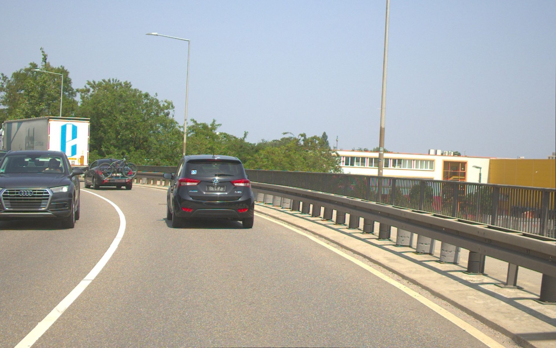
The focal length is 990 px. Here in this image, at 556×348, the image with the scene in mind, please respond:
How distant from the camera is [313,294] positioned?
1127cm

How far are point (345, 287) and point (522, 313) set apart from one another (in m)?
2.92

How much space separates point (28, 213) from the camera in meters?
21.0

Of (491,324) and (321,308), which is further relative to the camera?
(321,308)

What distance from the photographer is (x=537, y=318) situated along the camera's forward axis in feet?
29.9

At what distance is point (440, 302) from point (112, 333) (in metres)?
3.74

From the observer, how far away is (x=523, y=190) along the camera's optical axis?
1887 centimetres

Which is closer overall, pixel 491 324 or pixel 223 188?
pixel 491 324

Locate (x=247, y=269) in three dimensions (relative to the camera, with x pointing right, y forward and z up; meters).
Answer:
(-0.40, 13.63, -1.35)

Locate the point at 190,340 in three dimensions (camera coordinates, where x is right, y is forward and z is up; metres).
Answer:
(-0.71, 8.31, -1.41)

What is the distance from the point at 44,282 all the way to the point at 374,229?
26.9 feet

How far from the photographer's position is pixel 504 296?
10.6 m

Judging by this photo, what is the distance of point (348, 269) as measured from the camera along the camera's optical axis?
45.4 feet

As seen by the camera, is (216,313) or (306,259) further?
(306,259)

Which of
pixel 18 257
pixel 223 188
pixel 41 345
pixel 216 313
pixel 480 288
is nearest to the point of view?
pixel 41 345

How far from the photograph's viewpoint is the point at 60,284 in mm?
11974

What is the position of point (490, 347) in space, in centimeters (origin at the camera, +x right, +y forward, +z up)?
(176, 817, -145)

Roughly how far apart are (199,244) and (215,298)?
6.55 meters

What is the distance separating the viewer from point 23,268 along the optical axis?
1365 centimetres

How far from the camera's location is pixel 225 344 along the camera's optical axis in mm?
8181

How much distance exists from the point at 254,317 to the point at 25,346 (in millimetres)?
2361

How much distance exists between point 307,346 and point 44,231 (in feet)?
43.1

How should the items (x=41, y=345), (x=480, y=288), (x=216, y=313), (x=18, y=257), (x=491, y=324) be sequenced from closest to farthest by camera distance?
(x=41, y=345) → (x=491, y=324) → (x=216, y=313) → (x=480, y=288) → (x=18, y=257)
